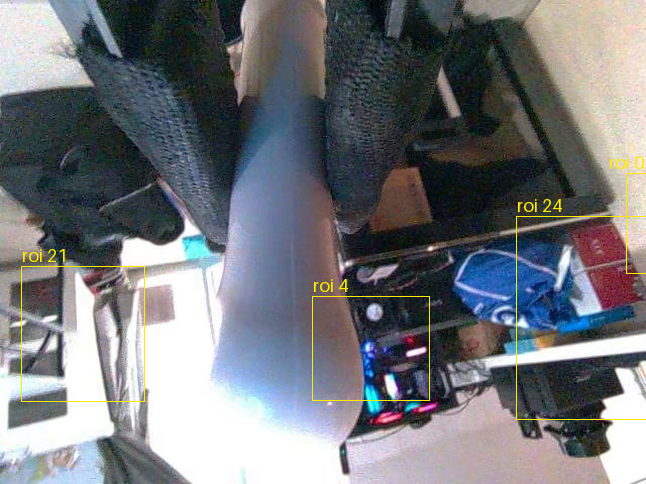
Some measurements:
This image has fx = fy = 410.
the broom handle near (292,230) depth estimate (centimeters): 6.9
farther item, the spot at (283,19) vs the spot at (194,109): spot at (283,19)
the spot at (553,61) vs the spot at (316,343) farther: spot at (553,61)
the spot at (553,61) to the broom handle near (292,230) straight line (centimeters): 127.0
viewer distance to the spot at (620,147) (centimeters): 95.6
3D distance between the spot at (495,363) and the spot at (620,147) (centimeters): 68.0
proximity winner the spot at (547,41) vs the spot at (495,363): spot at (547,41)
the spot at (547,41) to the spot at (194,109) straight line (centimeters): 129.7
